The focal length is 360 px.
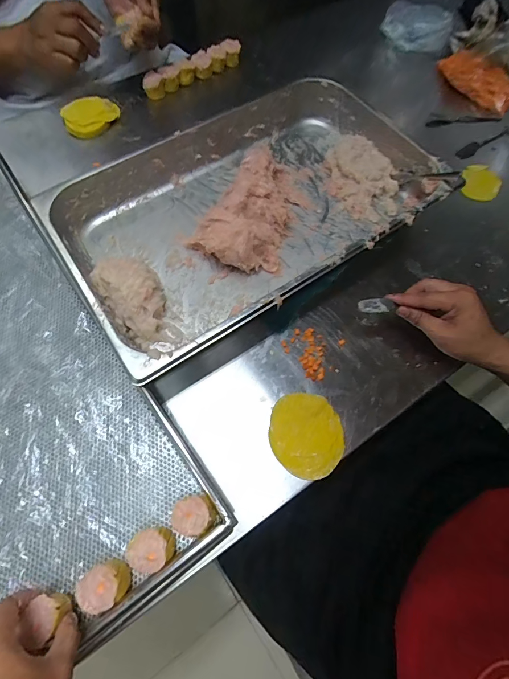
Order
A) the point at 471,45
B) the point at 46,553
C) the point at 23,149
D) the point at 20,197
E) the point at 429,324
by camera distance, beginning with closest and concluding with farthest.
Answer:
the point at 46,553, the point at 429,324, the point at 20,197, the point at 23,149, the point at 471,45

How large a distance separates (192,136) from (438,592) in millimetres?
628

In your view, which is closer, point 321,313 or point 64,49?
point 321,313

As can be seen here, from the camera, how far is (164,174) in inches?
21.95

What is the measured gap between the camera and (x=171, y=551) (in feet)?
1.098

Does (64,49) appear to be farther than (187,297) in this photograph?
Yes

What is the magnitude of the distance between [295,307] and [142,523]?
31.9 cm

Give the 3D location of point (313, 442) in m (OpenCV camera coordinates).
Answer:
(0.070, 0.121, 0.416)

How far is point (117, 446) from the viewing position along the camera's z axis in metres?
0.395

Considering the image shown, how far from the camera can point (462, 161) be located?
65.4cm

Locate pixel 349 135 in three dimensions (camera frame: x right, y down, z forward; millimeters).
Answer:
(160, -342, 597)

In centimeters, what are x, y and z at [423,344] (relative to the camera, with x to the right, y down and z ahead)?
(22.8, 0.7, 48.1)

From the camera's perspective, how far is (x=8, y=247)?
486 millimetres

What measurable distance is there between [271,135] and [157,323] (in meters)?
0.404

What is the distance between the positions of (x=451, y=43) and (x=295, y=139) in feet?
1.667

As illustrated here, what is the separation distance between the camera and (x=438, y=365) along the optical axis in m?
0.466

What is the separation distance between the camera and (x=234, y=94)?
2.463 ft

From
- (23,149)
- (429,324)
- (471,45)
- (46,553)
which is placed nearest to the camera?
(46,553)

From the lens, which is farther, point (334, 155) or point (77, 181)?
point (334, 155)

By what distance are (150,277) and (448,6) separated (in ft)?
2.833

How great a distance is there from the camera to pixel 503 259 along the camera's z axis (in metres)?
0.545

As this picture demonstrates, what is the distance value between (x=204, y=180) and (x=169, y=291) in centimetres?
22.1

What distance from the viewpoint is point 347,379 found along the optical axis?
456mm
